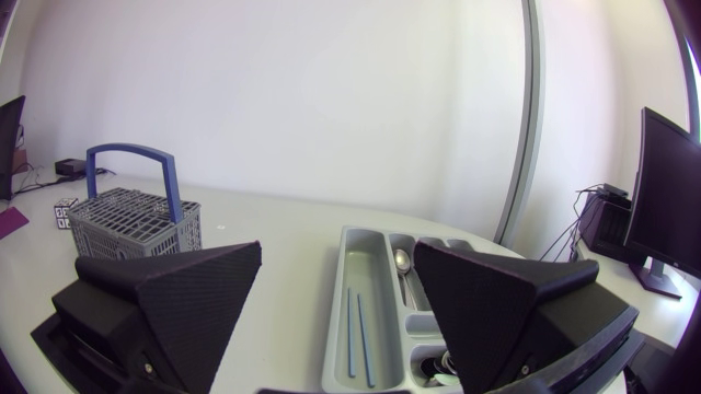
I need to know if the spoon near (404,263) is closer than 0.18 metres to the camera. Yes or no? No.
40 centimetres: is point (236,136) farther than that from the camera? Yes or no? Yes.
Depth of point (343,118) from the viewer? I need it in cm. 76.0 centimetres.
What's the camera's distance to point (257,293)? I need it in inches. 13.5 inches.
